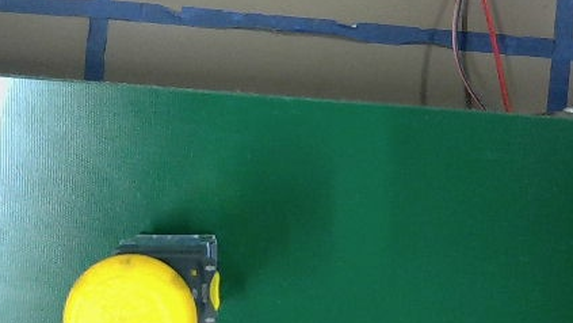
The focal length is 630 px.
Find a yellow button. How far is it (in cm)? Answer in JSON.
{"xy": [130, 316], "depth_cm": 18.6}
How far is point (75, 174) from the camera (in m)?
0.249
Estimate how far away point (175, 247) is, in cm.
23.2
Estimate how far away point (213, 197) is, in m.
0.249
